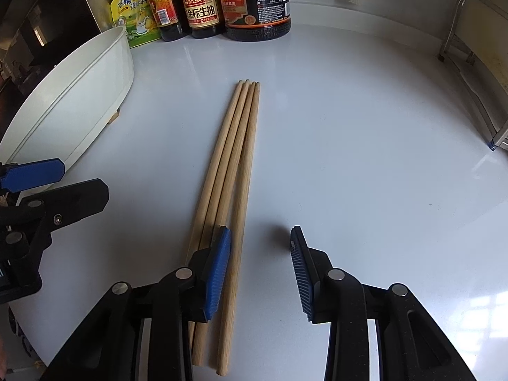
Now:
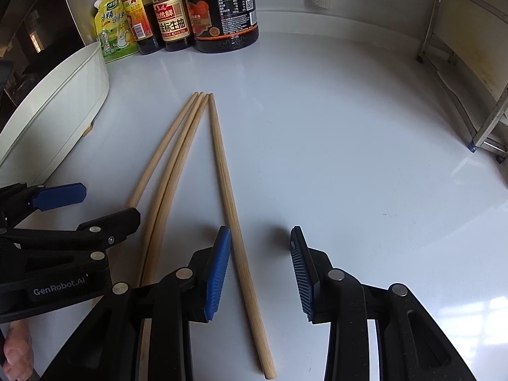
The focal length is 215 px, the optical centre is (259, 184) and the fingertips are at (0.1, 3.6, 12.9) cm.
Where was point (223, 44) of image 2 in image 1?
[257, 33]
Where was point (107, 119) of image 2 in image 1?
[133, 106]
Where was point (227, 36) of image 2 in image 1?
[262, 25]
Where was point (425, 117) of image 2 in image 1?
[451, 115]
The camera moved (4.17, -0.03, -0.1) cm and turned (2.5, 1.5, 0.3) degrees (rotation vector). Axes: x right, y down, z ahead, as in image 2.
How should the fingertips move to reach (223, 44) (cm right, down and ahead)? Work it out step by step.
Same point in image 1: (257, 33)
Lens distortion: too large to triangulate
Estimated depth ≈ 25.3 cm
Right of the camera ≈ -5.1 cm
Down from the camera ≈ -19.7 cm
Offset = (right, down, depth) - fingertips = (-5.1, -19.7, 25.3) - (0.1, 3.6, 12.9) = (-5.2, -23.3, 12.4) cm
Between the fingers? no
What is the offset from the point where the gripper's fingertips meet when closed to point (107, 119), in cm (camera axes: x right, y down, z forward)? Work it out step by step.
Same point in image 1: (133, 106)
Lens distortion: too large to triangulate
Estimated depth ≈ 21.2 cm
Right of the camera ≈ -19.3 cm
Down from the camera ≈ -8.2 cm
Offset = (right, down, depth) - fingertips = (-19.3, -8.2, 21.2) - (0.1, 3.6, 12.9) = (-19.4, -11.8, 8.3) cm
Between the fingers? no
